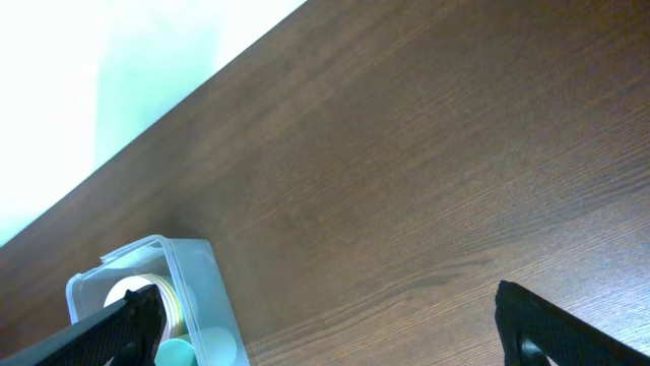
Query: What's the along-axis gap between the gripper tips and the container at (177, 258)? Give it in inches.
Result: 9.8 inches
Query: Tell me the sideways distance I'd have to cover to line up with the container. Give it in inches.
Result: Left 6.9 inches
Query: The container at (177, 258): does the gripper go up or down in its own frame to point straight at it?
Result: Down
